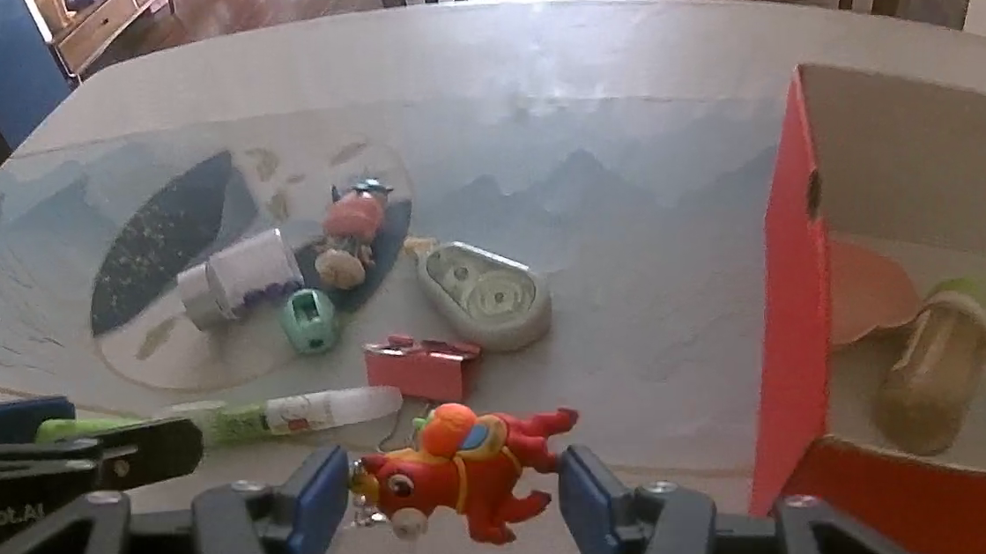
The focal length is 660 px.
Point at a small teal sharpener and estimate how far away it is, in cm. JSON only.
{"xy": [306, 319], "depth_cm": 34.6}
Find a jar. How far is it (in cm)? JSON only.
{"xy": [928, 390], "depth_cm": 22.5}
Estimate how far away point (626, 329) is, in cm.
32.1
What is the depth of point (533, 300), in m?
0.322
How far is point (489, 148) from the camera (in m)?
0.433
